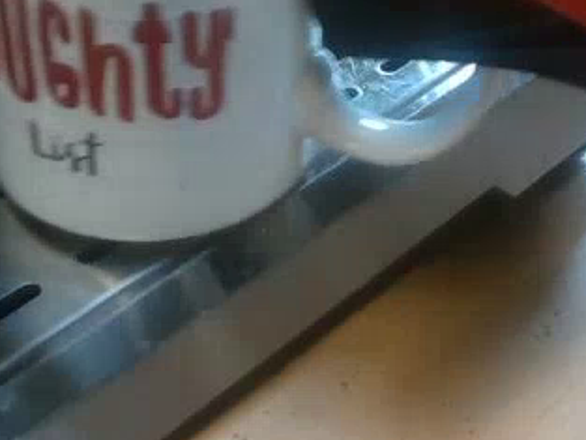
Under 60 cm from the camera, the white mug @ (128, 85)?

yes

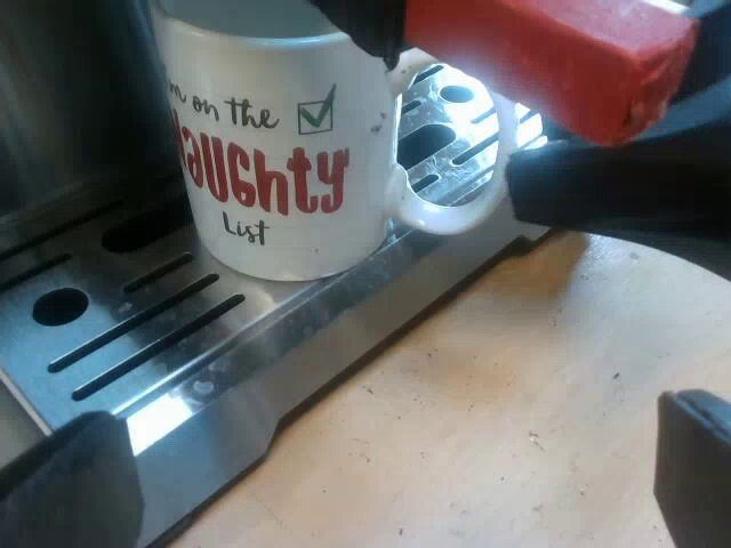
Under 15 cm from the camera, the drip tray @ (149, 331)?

no

